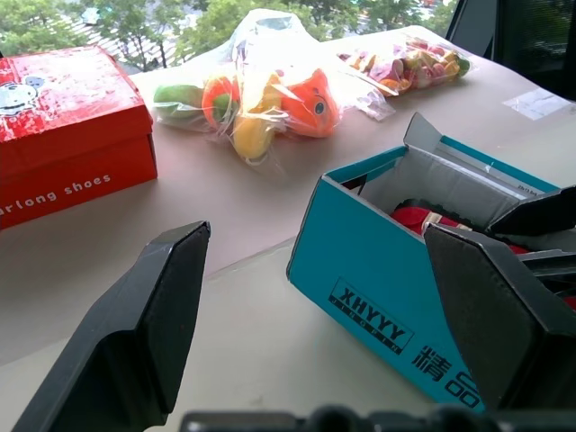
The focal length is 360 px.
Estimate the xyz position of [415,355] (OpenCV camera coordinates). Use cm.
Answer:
(7.4, 8.1, 20.5)

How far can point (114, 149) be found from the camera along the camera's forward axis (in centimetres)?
33.4

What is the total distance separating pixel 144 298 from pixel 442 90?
66.1 cm

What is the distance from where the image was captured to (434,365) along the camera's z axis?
200 mm

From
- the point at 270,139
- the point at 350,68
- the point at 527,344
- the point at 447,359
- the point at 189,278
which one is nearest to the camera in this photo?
the point at 527,344

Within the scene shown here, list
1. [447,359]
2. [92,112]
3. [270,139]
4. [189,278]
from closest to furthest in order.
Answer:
1. [189,278]
2. [447,359]
3. [92,112]
4. [270,139]

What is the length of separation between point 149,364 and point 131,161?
13.07 inches

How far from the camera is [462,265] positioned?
83 mm

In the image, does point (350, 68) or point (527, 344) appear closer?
point (527, 344)

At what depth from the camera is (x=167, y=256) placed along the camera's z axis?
7.5cm

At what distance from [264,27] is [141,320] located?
1.618 feet

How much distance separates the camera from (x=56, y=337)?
25.6 centimetres

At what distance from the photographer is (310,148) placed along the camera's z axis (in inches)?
17.65

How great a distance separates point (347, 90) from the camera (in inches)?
19.96

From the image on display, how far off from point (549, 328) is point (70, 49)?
0.503 metres

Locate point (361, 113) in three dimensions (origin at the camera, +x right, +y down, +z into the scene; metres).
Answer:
(0.108, -0.153, 0.526)

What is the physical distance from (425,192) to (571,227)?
0.331 feet

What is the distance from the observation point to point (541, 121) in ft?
1.863

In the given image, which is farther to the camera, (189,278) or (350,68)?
(350,68)

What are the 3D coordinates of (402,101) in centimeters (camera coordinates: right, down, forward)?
(18.4, -18.6, 56.8)

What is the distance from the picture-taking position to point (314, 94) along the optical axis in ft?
1.363

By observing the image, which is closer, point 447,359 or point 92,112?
point 447,359

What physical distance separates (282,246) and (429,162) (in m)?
0.147
